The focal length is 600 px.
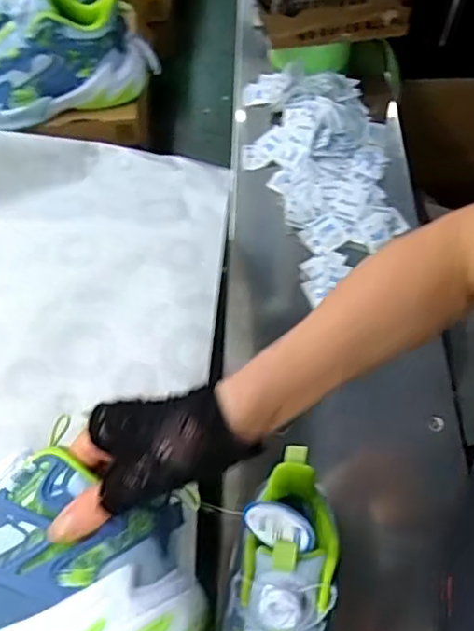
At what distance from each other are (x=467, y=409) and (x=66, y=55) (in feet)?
2.447

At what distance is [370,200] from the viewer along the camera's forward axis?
2.413 feet

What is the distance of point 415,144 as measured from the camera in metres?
1.182

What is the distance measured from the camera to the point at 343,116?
0.829m

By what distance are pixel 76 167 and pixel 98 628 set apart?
0.421m

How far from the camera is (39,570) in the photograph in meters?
0.340

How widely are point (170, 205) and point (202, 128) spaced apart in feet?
1.327

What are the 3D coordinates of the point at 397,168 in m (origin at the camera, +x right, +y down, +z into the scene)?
(0.221, -0.203, 0.803)

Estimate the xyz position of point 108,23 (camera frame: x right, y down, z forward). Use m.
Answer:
(-0.149, -0.342, 0.706)

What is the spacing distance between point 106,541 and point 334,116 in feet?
2.144

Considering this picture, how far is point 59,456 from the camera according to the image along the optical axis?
1.212ft

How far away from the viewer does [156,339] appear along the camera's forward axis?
0.495 metres

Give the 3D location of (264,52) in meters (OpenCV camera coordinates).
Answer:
(0.046, -0.434, 0.972)

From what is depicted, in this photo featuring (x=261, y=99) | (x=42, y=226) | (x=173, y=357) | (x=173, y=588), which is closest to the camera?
(x=173, y=588)

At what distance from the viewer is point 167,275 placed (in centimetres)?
50.8

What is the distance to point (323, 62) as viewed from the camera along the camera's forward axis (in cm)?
95.2

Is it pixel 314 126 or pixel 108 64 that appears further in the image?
pixel 314 126

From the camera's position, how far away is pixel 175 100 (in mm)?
962

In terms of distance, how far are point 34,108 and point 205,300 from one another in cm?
38.9

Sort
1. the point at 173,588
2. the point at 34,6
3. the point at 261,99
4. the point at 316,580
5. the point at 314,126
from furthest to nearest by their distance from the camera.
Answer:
the point at 261,99 > the point at 314,126 > the point at 34,6 > the point at 316,580 > the point at 173,588

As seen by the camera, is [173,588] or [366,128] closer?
[173,588]

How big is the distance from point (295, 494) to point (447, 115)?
3.065 ft

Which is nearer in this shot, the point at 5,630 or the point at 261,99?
the point at 5,630
